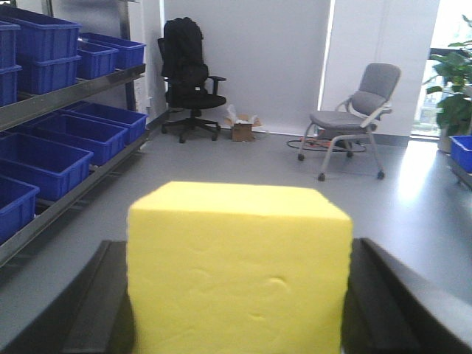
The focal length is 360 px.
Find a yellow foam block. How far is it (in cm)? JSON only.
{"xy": [240, 273], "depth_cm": 8.3}
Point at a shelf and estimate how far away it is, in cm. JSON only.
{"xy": [82, 88], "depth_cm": 200.7}
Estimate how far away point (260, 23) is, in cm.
362.0
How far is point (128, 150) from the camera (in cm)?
267.9
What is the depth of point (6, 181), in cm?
166.3
